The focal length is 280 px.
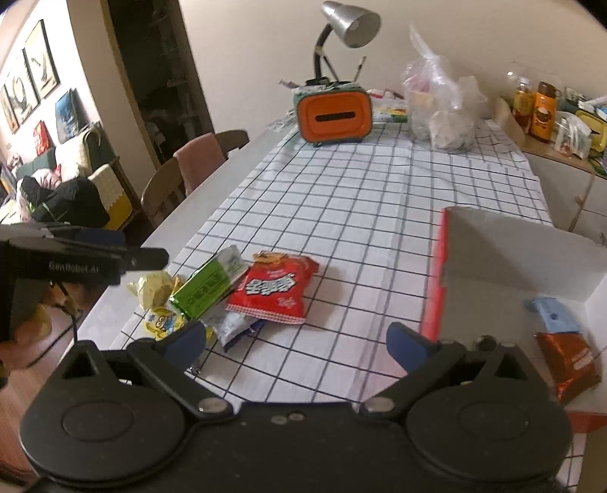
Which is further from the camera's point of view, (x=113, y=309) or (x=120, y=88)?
(x=120, y=88)

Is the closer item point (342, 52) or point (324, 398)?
point (324, 398)

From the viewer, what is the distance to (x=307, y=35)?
2.690 feet

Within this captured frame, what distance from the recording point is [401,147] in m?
0.627

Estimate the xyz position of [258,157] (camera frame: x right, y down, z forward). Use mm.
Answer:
(-106, -267, 713)

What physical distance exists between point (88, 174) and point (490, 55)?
2.349 meters

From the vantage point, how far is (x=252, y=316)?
1.130 feet

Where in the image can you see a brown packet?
[571, 360]

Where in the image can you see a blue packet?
[555, 313]

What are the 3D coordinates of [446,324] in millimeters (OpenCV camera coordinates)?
(181, 81, 305)

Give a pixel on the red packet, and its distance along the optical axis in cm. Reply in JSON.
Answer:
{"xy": [274, 288], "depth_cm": 35.5}

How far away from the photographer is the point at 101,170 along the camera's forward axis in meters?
1.521

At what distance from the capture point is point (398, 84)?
0.876m

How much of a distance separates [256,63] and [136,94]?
100.25 inches

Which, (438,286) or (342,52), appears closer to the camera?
(438,286)

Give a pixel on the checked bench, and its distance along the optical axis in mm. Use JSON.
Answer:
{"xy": [379, 212], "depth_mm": 474}

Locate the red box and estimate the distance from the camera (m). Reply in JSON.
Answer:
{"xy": [504, 247], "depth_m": 0.285}

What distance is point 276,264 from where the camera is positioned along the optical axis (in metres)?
0.378

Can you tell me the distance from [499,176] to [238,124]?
1.132 meters

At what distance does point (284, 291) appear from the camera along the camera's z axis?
0.347 meters

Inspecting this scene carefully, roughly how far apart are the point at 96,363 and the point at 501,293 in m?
0.420

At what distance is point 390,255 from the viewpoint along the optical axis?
15.81 inches
